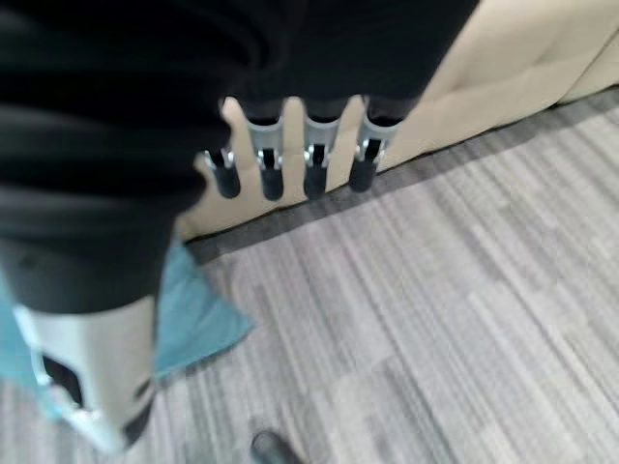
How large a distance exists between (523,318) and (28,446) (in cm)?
88.7

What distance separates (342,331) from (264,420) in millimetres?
193

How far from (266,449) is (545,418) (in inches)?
17.28

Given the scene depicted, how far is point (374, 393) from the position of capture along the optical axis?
0.503 meters

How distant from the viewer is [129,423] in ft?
0.245

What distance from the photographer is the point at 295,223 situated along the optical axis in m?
0.652

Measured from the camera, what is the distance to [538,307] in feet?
1.800

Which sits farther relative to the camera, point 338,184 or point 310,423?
point 338,184

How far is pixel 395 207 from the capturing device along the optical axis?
0.658m

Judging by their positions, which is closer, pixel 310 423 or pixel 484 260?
pixel 310 423

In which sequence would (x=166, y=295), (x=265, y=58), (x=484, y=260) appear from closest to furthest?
(x=265, y=58)
(x=166, y=295)
(x=484, y=260)

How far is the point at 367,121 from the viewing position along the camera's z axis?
11.0 cm

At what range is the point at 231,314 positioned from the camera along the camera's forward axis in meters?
0.512

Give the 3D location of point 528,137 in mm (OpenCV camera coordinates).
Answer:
(550, -257, 720)

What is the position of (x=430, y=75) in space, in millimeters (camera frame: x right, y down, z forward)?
(34, -43, 77)

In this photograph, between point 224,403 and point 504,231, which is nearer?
point 224,403

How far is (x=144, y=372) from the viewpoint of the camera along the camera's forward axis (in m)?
0.075

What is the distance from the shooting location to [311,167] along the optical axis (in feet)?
0.535

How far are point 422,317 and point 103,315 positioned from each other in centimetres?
57.0

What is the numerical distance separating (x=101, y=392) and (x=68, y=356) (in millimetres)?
12

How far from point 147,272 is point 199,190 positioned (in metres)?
0.021

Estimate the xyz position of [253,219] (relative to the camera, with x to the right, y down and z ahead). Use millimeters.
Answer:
(-89, -58, 658)

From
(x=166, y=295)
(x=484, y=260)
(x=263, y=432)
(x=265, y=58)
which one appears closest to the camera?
(x=265, y=58)
